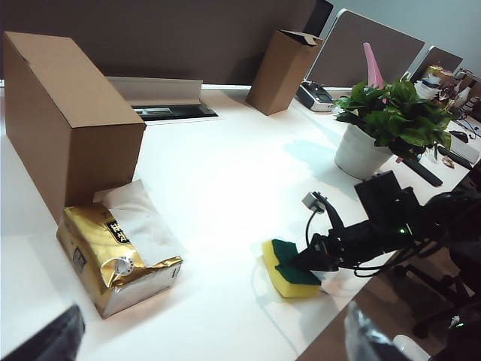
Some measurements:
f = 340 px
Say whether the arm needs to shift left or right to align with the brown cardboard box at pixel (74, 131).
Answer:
left
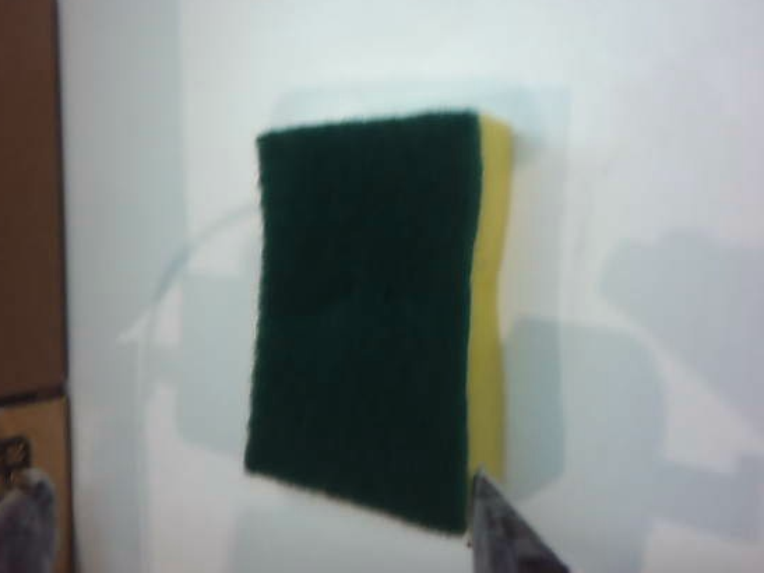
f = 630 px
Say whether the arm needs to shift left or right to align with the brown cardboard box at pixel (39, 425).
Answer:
left
